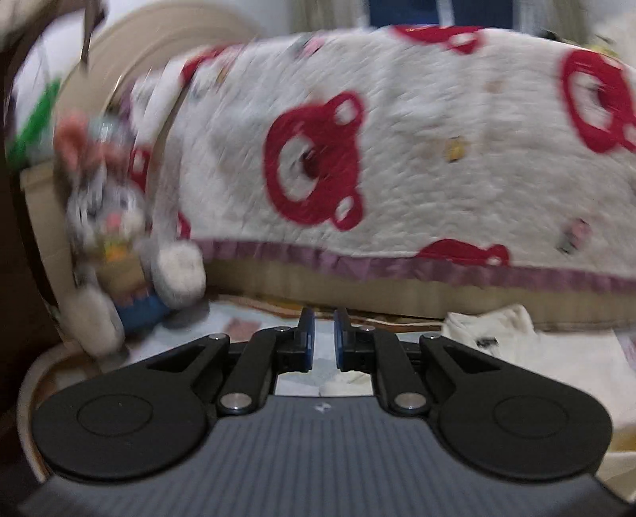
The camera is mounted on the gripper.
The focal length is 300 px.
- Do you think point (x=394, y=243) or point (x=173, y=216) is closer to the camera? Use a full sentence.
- Checking point (x=394, y=243) against point (x=173, y=216), the one with less depth is point (x=394, y=243).
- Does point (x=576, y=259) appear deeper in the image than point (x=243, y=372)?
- yes
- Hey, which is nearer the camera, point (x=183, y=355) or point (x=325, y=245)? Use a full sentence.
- Of point (x=183, y=355) and point (x=325, y=245), the shallower in depth is point (x=183, y=355).
